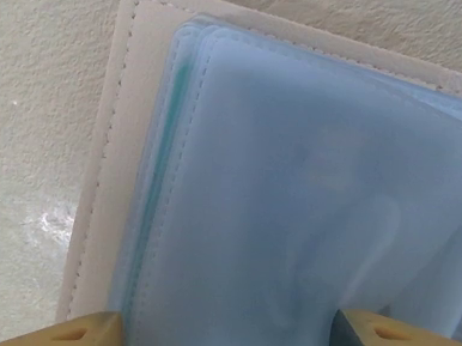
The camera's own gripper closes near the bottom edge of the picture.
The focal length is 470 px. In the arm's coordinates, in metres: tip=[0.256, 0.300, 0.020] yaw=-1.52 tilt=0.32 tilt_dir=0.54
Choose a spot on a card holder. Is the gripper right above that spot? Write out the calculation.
Card holder: at (114, 117)
Where the gripper would land: (232, 330)
Offset right in the picture ≈ -0.026 m
Offset up in the picture ≈ 0.041 m
Picture right, in the arm's axes = (cos(yaw), sin(yaw)) = (cos(-1.52), sin(-1.52)) = (0.051, -0.999)
Picture up, in the arm's axes = (-sin(yaw), cos(yaw)) = (0.999, 0.051)
Move = offset right × picture right + offset up × picture up = -0.026 × (0.051, -0.999) + 0.041 × (0.999, 0.051) = (0.040, 0.028) m
Goal = tip + move = (0.256, 0.300) + (0.040, 0.028) = (0.296, 0.328) m
Distance to move = √(0.040² + 0.028²) = 0.049 m
Lined up (within 0.02 m)? 0.049 ≥ 0.02, so no
